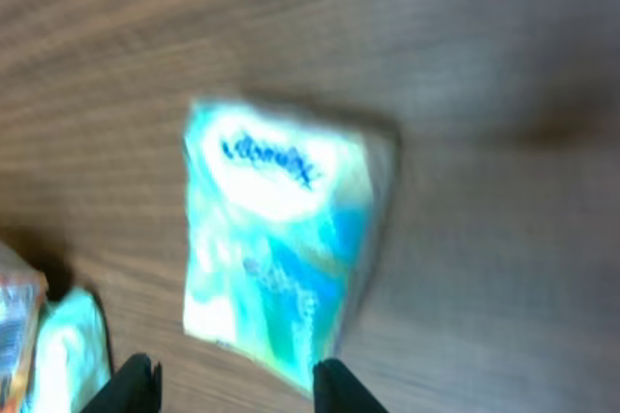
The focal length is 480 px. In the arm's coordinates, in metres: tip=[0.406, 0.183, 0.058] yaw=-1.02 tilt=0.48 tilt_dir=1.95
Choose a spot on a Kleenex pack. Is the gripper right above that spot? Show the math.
Kleenex pack: pixel (290, 175)
Spot straight below the gripper: (314, 294)
Error right in the picture ≈ -0.008 m
Error up in the picture ≈ 0.032 m
Picture right, in the arm's axes = (cos(yaw), sin(yaw)) = (cos(-1.02), sin(-1.02)) = (0.523, -0.852)
Picture up, in the arm's axes = (-sin(yaw), cos(yaw)) = (0.852, 0.523)
Move = error right × picture right + error up × picture up = -0.008 × (0.523, -0.852) + 0.032 × (0.852, 0.523) = (0.023, 0.024) m
New position = tip + move = (0.406, 0.183) + (0.023, 0.024) = (0.429, 0.207) m
Length of the move = √(0.023² + 0.024²) = 0.033 m
Lined up (within 0.02 m)? 0.033 ≥ 0.02, so no
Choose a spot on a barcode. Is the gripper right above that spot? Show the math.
Barcode: pixel (5, 350)
Spot straight below the gripper: (314, 294)
Error right in the picture ≈ -0.127 m
Error up in the picture ≈ -0.057 m
Picture right, in the arm's axes = (cos(yaw), sin(yaw)) = (cos(-1.02), sin(-1.02)) = (0.523, -0.852)
Picture up, in the arm's axes = (-sin(yaw), cos(yaw)) = (0.852, 0.523)
Move = error right × picture right + error up × picture up = -0.127 × (0.523, -0.852) + (-0.057) × (0.852, 0.523) = (-0.115, 0.078) m
New position = tip + move = (0.406, 0.183) + (-0.115, 0.078) = (0.291, 0.261) m
Length of the move = √((-0.115)² + 0.078²) = 0.139 m
Lined up (within 0.02 m)? 0.139 ≥ 0.02, so no
